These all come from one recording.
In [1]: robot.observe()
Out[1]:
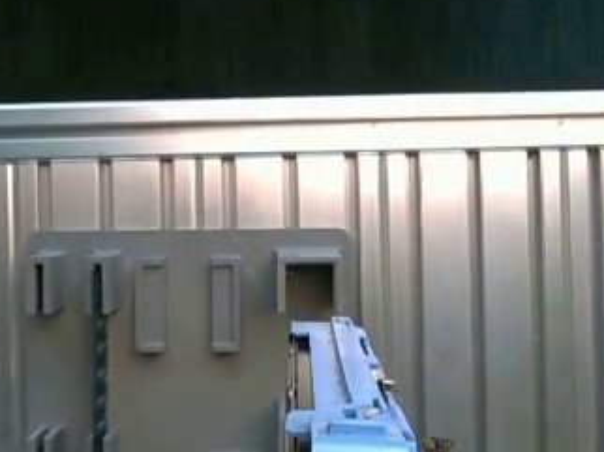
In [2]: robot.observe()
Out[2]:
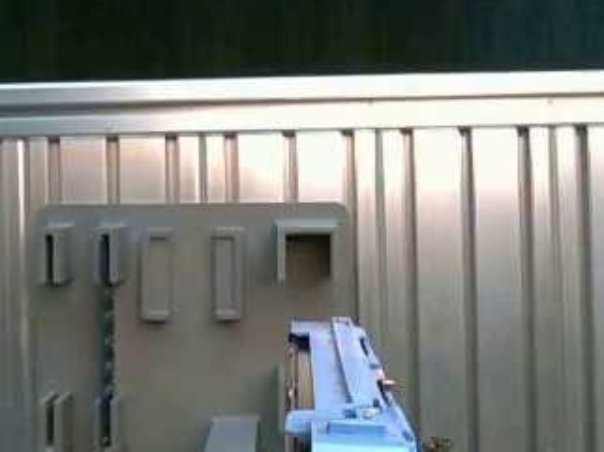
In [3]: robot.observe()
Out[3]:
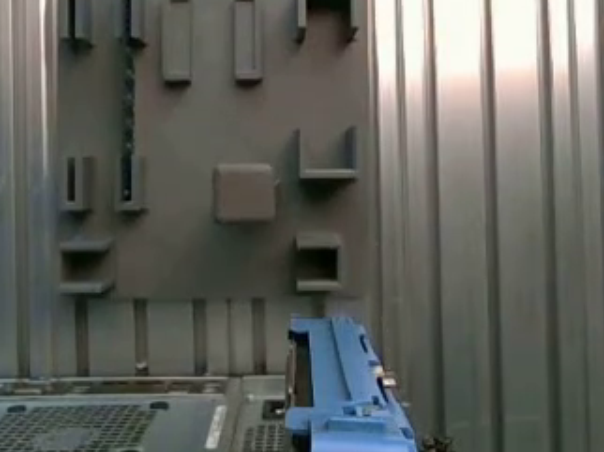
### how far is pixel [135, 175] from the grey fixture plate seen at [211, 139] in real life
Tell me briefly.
Just about 0.2 ft.

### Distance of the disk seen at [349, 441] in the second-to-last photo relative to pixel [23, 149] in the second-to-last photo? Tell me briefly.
Looks like 1.4 ft.

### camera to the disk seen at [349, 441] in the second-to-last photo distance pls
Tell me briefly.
Approximately 0.4 ft.

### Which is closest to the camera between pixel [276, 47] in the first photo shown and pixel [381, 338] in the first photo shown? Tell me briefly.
Pixel [381, 338] in the first photo shown, I think.

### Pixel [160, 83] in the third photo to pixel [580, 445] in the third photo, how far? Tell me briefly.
About 1.2 ft apart.

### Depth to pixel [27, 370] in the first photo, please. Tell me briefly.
1.6 ft from the camera.

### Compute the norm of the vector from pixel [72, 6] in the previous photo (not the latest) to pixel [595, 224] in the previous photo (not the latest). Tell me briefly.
Straight line: 3.5 ft.

